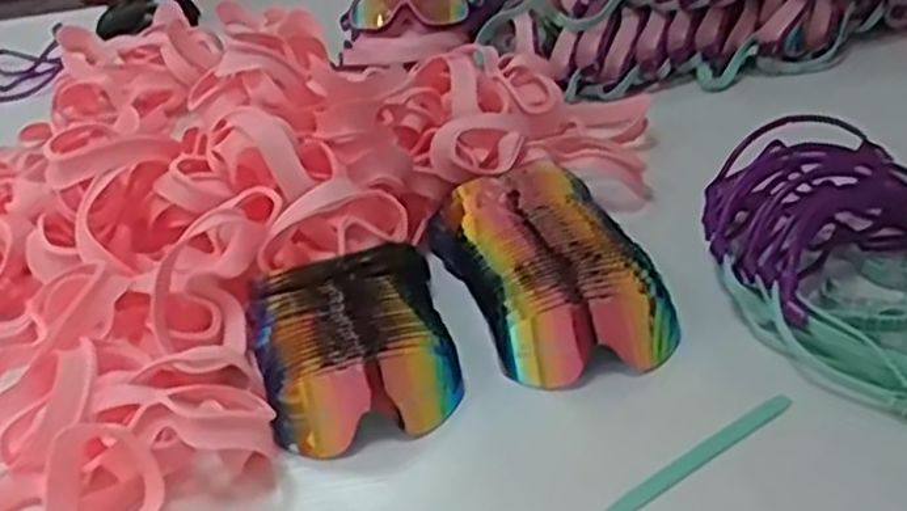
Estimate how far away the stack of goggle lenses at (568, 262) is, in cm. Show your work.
Endpoints: (518, 167), (642, 371)
Physical size ≈ 18.1 cm
Size in pixels = √((642 - 518)² + (371 - 167)²) = 239 px
Focal length ≈ 920 px
Distance from the camera = focal length · physical size / size in pixels = 920 · 18.1 / 239 = 69.7 cm
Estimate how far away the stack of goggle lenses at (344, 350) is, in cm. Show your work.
Endpoints: (261, 374), (446, 327)
Physical size ≈ 13.3 cm
Size in pixels = √((446 - 261)² + (374 - 327)²) = 191 px
Distance from the camera = focal length · physical size / size in pixels = 920 · 13.3 / 191 = 64.1 cm
